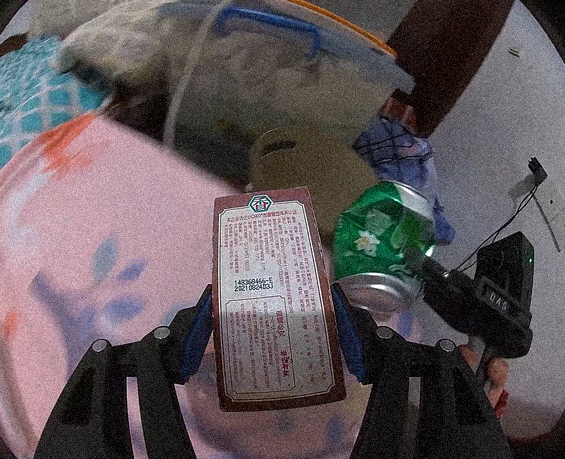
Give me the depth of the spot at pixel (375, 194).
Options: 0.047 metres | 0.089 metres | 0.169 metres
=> 0.169 metres
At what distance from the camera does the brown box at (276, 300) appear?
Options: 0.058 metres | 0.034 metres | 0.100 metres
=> 0.100 metres
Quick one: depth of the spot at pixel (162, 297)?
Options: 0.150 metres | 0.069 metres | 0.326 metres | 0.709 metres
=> 0.150 metres
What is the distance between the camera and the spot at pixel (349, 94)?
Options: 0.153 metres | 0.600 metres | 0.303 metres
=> 0.303 metres
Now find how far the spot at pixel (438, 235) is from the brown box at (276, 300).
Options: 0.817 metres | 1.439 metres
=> 0.817 metres
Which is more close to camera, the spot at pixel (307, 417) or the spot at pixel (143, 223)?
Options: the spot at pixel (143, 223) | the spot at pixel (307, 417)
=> the spot at pixel (307, 417)
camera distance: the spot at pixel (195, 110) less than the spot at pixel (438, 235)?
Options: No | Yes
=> Yes
